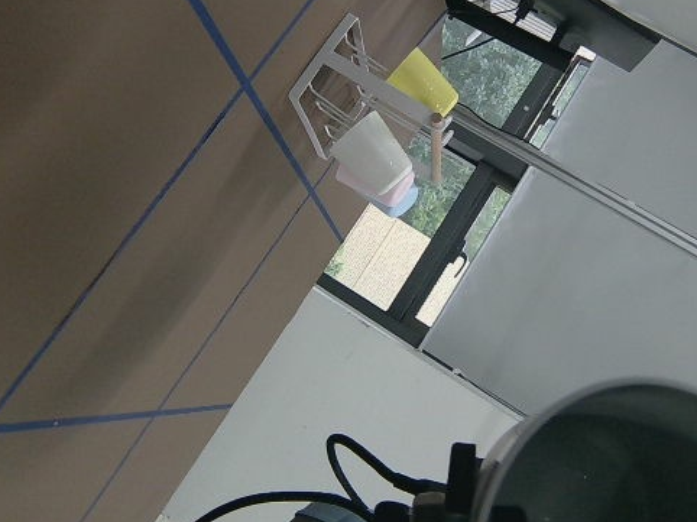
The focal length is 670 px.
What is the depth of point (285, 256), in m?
1.133
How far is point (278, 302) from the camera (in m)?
1.241
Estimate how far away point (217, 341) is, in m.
1.051
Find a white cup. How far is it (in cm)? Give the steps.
Location: (369, 151)
Edge pixels: (349, 128), (399, 181)
Apparent span = sqrt((399 - 349)^2 + (181 - 128)^2) = 73 px
Real span: about 8.4 cm
Depth = focal length * real span / apparent span = 670 * 8.4 / 73 = 77.1 cm
